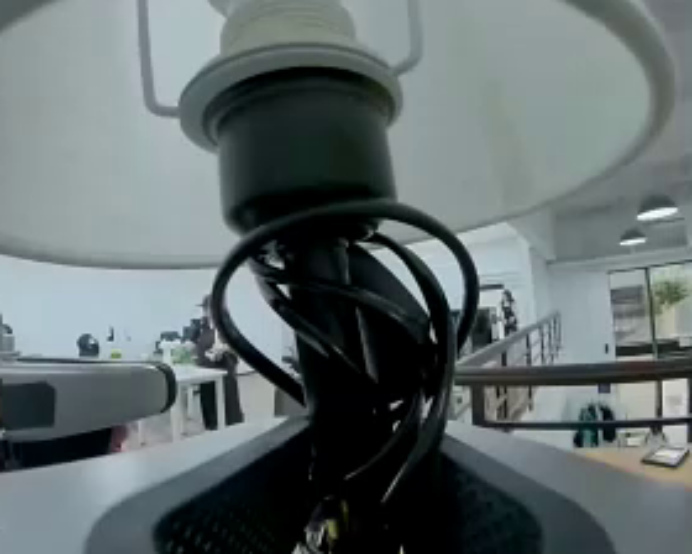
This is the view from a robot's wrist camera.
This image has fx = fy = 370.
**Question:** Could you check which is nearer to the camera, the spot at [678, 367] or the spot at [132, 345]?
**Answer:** spot at [678, 367]

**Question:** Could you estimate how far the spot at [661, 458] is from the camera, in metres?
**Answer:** 0.93

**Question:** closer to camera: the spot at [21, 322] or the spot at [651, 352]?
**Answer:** spot at [21, 322]

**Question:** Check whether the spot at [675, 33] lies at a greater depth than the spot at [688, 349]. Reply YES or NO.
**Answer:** NO.

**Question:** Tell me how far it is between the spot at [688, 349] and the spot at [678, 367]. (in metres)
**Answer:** 8.52

